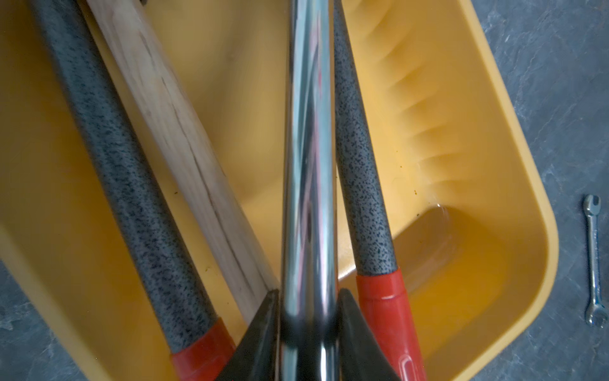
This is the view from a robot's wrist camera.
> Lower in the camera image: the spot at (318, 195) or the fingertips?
In the camera image, the fingertips appear lower than the spot at (318, 195).
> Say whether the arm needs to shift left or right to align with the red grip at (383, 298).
Pretty sure it's right.
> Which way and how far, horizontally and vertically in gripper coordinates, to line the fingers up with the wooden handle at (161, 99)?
Move 79 mm left and 75 mm up.
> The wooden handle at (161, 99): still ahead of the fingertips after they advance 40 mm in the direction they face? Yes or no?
Yes
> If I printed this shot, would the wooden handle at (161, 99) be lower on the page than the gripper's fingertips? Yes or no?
No.
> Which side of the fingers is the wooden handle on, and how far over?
It comes to 79 mm left.
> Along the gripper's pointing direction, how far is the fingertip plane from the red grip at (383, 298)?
9 mm.
